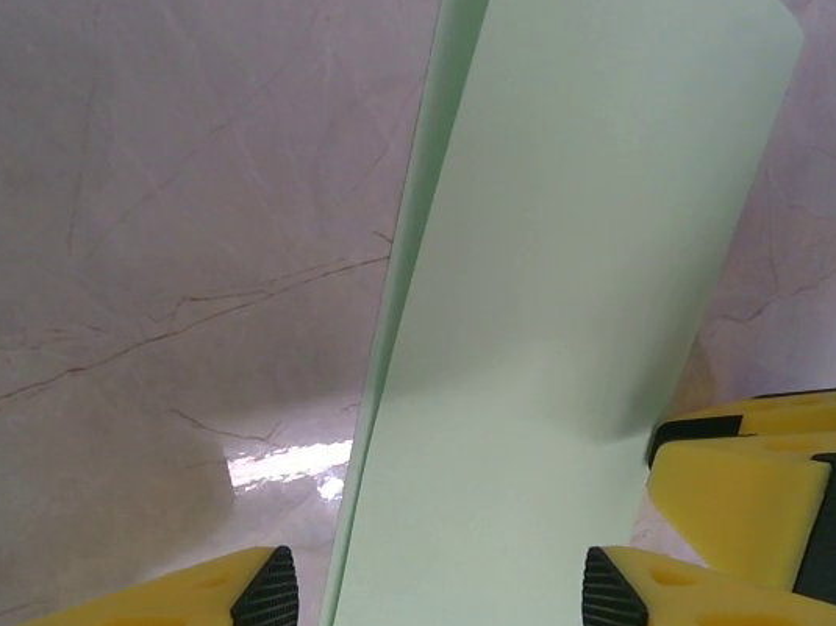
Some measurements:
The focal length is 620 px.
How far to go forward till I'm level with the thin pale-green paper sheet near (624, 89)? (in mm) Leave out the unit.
67
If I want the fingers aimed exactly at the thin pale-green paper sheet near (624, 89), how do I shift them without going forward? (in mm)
right 38; up 65
